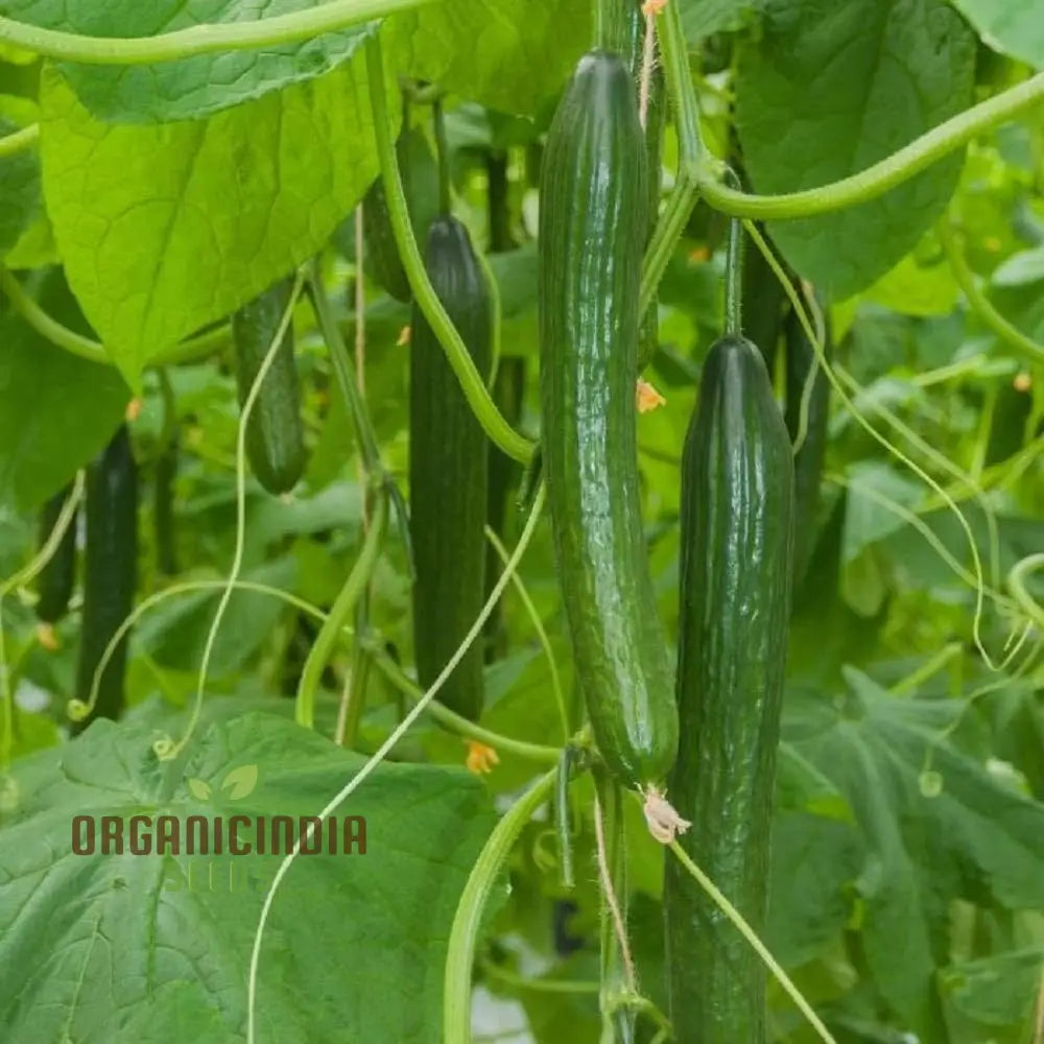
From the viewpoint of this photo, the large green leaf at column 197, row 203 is 110.5 cm away.
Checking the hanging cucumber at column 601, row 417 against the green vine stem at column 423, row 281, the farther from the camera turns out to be the green vine stem.
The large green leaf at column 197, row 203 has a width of 17.1 cm.
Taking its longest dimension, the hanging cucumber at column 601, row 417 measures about 26.7 cm.
